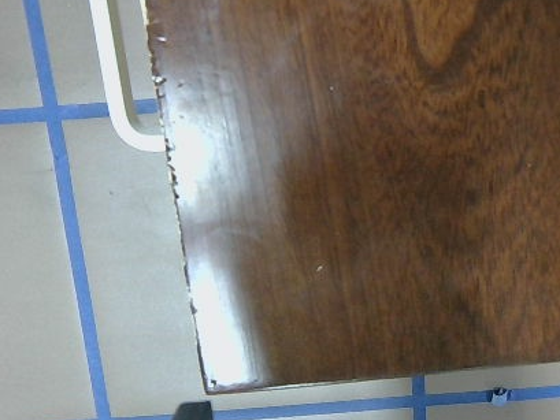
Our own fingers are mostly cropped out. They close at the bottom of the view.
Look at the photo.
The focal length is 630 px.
Aligning the fingers with the white bent handle seen at 121,103, as seen in the wrist camera, takes a vertical move of 0.08 m up.
With respect to the fingers, the white bent handle seen at 121,103 is located on the left.
Counting only the direction the gripper points, the white bent handle seen at 121,103 is ahead of the jaw tips by 0.14 m.
